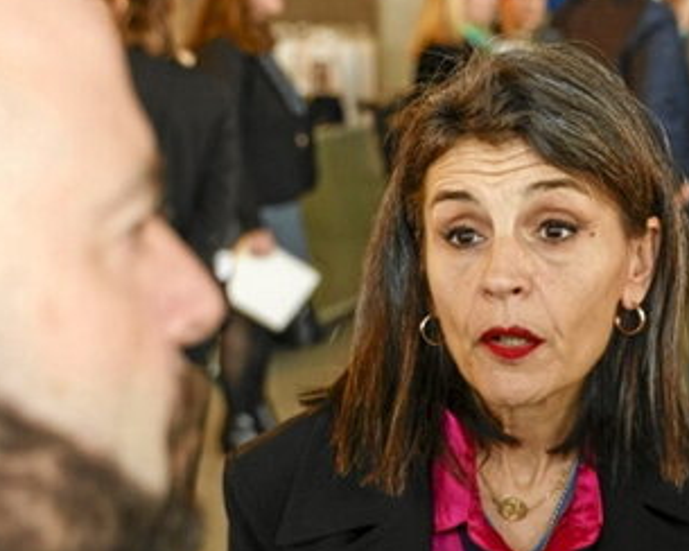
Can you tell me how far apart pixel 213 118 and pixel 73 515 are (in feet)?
13.3

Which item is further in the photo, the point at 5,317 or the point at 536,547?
the point at 536,547

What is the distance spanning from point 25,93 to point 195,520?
0.82 feet

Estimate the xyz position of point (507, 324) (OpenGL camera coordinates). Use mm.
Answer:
(162, -49, -1745)

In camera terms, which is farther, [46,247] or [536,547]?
[536,547]

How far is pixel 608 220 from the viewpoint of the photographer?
1.82 m

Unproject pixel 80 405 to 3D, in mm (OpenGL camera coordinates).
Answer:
(-118, -59, -804)

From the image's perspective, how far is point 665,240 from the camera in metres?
1.88

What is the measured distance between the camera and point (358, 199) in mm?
7814

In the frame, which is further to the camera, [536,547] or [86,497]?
[536,547]

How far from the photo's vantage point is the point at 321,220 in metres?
7.51

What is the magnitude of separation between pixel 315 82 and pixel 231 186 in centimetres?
359

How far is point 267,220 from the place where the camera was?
6.09 metres

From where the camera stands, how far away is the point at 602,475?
1.73 metres

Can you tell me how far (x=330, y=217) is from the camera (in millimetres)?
7577

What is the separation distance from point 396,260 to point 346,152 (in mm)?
5865

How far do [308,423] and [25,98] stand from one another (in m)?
1.00

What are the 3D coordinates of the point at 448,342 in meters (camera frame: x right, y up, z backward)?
(0.11, -0.07, -1.80)

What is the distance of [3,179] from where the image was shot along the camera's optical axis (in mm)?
785

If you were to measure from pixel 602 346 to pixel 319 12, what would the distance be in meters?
8.32

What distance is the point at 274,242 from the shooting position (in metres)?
5.83
